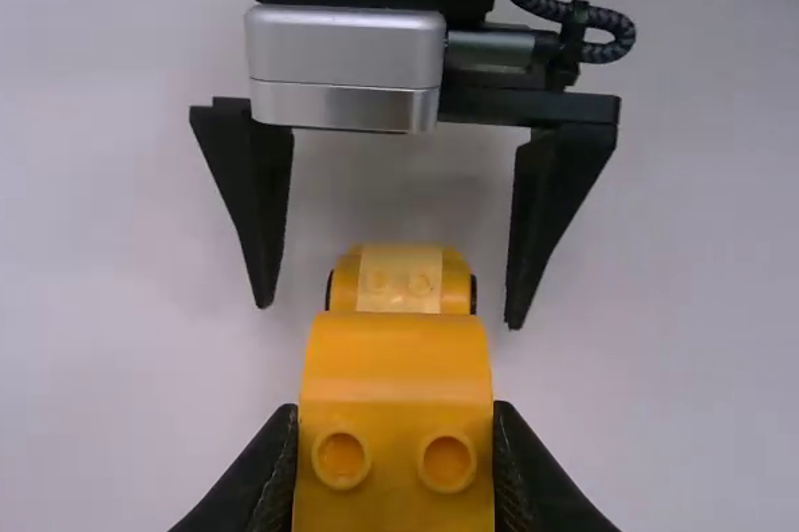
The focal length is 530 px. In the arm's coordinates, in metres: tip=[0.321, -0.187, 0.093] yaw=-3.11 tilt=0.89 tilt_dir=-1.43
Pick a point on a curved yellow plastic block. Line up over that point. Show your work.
Curved yellow plastic block: pixel (397, 367)
Where the gripper would land: (384, 436)
Gap right in the image ≈ 0.003 m
Gap up in the image ≈ 0.010 m
Image right, in the arm's axes = (cos(yaw), sin(yaw)) = (cos(-3.11), sin(-3.11)) = (-1.000, -0.032)
Image up, in the arm's axes = (-sin(yaw), cos(yaw)) = (0.032, -1.000)
Move = gap right × image right + gap up × image up = 0.003 × (-1.000, -0.032) + 0.010 × (0.032, -1.000) = (-0.003, -0.010) m
New position = tip + move = (0.321, -0.187) + (-0.003, -0.010) = (0.318, -0.197) m
Length of the move = √((-0.003)² + (-0.010)²) = 0.010 m
Lined up to begin with (within 0.02 m)? 0.010 < 0.02, so yes
